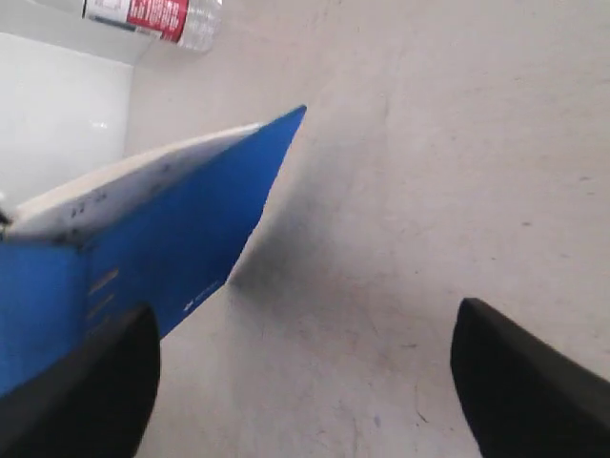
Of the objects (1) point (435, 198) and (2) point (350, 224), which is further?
(2) point (350, 224)

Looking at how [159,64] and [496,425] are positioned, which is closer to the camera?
[496,425]

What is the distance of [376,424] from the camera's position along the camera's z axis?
0.677 ft

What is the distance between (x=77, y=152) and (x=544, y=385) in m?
1.045

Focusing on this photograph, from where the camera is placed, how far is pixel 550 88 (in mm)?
152

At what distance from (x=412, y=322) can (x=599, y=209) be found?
0.085 metres

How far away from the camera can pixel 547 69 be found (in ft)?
0.504

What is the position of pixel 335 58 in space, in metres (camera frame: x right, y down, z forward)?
(0.019, -0.090, 0.280)

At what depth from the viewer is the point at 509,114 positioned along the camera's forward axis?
16.4 centimetres

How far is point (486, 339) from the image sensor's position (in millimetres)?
101

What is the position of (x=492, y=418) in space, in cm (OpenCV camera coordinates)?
(4.0, 4.4, 10.0)

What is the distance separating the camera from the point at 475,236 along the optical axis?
171mm

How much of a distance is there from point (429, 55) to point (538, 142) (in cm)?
7.2

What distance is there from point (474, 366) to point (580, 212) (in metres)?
0.063

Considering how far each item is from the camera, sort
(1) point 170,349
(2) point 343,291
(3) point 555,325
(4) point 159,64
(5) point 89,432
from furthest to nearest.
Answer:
(4) point 159,64
(1) point 170,349
(2) point 343,291
(3) point 555,325
(5) point 89,432

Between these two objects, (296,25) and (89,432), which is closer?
(89,432)

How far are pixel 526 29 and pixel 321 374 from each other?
0.608 ft

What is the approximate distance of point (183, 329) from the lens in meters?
0.497

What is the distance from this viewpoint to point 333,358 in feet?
0.793

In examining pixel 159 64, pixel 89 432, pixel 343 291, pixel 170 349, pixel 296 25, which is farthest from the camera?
pixel 159 64

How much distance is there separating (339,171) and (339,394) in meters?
0.115

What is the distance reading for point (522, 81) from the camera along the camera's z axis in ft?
0.530

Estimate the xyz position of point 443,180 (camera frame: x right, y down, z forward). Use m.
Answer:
(0.056, -0.012, 0.188)
